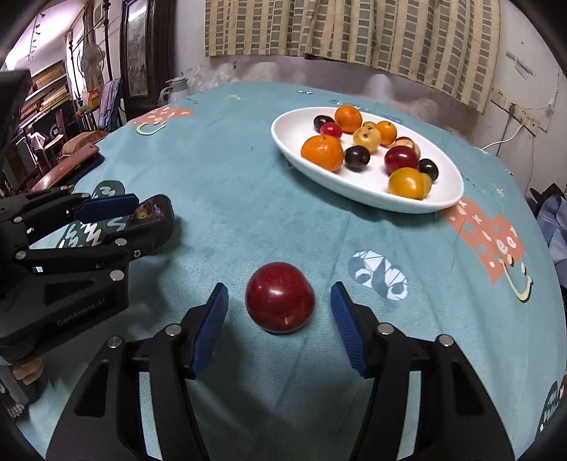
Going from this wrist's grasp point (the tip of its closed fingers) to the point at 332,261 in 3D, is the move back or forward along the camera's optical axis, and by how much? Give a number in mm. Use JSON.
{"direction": "forward", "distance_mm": 25}

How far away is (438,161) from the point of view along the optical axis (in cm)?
24.6

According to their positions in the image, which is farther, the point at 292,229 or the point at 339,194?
the point at 339,194

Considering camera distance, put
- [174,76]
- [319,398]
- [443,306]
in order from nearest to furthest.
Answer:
[319,398] → [443,306] → [174,76]

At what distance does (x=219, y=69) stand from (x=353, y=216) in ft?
4.527

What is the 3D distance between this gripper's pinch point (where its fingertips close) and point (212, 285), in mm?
47

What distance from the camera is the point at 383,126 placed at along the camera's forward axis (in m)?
0.268

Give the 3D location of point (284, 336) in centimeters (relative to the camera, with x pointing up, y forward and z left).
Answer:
(-6.2, 11.8, -0.2)

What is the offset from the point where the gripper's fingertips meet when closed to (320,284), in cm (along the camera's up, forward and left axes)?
(0.1, 1.3, -2.6)

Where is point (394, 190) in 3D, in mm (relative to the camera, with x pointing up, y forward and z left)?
(38, 181, -106)

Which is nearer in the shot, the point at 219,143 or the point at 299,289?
the point at 299,289

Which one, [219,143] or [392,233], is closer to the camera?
[392,233]

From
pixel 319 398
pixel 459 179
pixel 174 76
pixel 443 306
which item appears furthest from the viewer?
pixel 174 76

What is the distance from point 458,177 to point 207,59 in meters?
1.476

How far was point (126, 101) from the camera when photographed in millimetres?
1232

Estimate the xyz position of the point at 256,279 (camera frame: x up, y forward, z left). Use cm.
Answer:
(-2.6, 11.5, 1.3)

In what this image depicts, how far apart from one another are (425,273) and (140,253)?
0.204 metres

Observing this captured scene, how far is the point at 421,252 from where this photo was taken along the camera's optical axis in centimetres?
16.0

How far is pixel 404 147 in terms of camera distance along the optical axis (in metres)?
0.207

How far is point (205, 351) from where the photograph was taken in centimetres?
7.3

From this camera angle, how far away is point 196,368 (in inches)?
2.39

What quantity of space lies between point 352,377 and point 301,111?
33.2 centimetres

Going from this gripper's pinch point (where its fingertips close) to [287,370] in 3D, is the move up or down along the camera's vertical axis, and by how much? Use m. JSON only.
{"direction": "down", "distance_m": 0.041}

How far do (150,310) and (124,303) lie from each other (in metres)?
0.054

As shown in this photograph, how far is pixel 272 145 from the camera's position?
271mm

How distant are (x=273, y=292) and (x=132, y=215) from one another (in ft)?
0.420

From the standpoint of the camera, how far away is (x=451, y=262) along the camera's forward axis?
15.1cm
